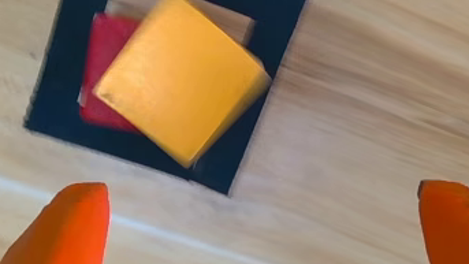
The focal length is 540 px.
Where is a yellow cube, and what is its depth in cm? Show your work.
Pixel: (181, 82)
Endpoints: (130, 38), (231, 122)
Size in the image = sqrt((231 - 130)^2 + (122 - 38)^2) = 131 px
Real size: about 4.1 cm
Depth = focal length * real size / size in the image = 540 * 4.1 / 131 = 16.9 cm
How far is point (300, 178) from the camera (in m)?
0.263
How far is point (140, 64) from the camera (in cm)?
16.5
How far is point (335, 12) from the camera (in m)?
0.241
